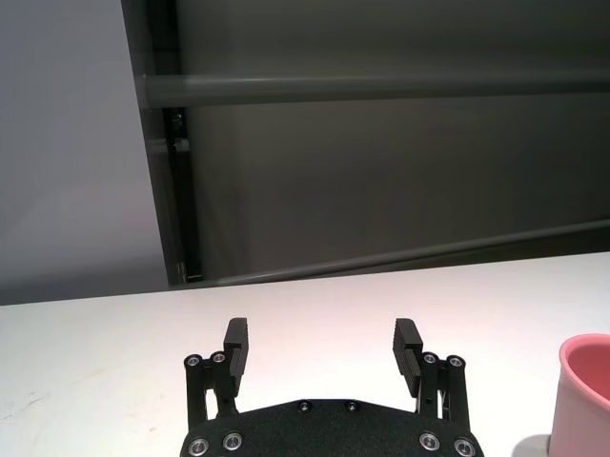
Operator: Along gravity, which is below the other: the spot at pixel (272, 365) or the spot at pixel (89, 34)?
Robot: The spot at pixel (272, 365).
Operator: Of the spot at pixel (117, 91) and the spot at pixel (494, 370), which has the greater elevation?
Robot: The spot at pixel (117, 91).
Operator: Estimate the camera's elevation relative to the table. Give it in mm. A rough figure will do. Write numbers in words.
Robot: Two hundred twelve millimetres.
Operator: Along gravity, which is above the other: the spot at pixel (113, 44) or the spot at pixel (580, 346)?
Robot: The spot at pixel (113, 44).
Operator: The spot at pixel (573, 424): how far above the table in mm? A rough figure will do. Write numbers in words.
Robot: Fifty-seven millimetres.
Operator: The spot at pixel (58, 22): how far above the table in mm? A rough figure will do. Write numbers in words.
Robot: Two hundred ninety-two millimetres.
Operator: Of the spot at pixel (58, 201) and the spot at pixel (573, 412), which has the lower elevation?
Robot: The spot at pixel (573, 412).
